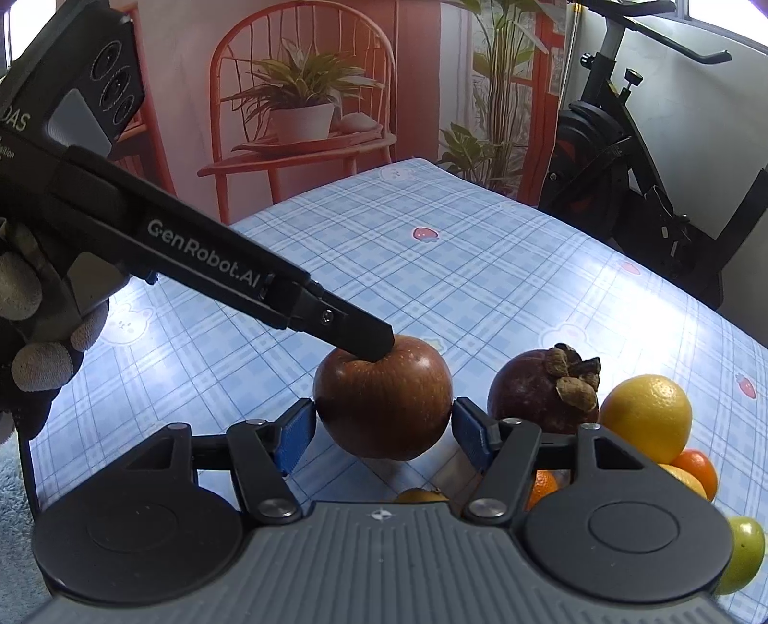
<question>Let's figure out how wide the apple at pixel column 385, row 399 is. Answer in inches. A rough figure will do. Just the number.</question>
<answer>2</answer>
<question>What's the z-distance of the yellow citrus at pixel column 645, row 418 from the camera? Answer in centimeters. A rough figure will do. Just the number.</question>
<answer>13</answer>
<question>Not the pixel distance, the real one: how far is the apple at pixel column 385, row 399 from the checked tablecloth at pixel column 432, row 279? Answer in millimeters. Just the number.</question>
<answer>183</answer>
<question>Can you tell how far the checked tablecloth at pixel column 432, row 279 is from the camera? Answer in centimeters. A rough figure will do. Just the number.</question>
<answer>28</answer>
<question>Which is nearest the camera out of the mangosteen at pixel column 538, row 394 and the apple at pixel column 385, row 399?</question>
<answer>apple</answer>
